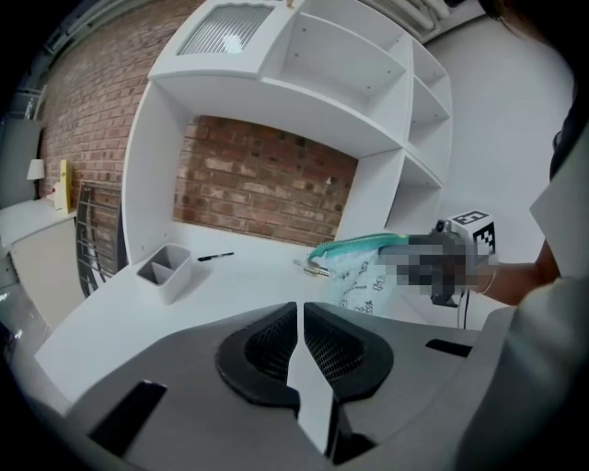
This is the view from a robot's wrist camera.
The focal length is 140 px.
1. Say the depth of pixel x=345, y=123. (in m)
0.305
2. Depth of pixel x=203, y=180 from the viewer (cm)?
50.1
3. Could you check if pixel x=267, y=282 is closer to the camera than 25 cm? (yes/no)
no
